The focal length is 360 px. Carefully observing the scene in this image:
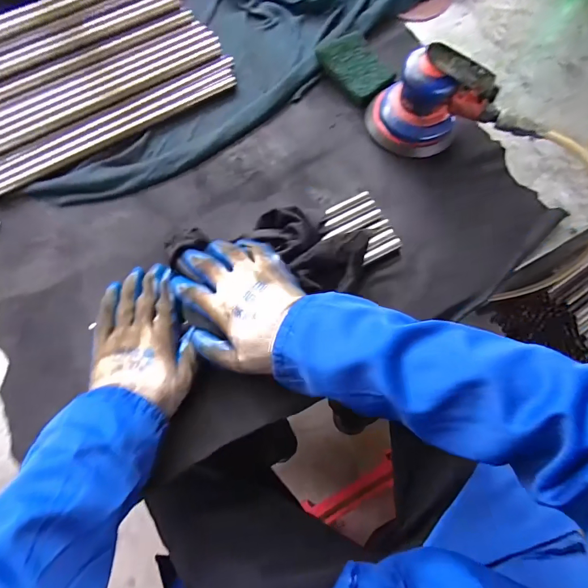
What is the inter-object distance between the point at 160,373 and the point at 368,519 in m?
0.89

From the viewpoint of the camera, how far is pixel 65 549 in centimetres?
24.8

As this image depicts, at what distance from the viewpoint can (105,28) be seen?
51.0 centimetres

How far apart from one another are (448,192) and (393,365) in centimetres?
27.9

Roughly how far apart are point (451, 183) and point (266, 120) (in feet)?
0.84

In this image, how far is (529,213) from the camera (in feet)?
1.44

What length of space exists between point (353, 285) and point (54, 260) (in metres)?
0.35

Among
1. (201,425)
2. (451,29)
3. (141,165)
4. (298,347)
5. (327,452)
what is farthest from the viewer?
(327,452)

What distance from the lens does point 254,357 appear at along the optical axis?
331 millimetres

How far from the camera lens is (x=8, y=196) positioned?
458 millimetres

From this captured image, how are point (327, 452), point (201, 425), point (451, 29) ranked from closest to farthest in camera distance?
point (201, 425), point (451, 29), point (327, 452)

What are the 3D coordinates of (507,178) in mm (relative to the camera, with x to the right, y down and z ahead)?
(267, -144, 455)

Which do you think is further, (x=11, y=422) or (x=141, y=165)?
(x=141, y=165)

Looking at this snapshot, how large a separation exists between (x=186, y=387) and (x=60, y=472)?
0.12m

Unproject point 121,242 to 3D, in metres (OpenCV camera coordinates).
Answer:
(-0.209, -0.062, 0.442)

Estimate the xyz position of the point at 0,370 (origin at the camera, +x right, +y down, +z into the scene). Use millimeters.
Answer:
(-315, 82, 391)

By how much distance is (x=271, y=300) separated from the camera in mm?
340

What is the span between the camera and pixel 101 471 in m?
0.28

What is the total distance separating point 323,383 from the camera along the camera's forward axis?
302 millimetres

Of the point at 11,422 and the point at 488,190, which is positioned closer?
the point at 11,422

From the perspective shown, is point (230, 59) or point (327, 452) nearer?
point (230, 59)

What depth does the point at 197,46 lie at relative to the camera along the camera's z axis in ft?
1.69

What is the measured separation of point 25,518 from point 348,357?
24.8 centimetres
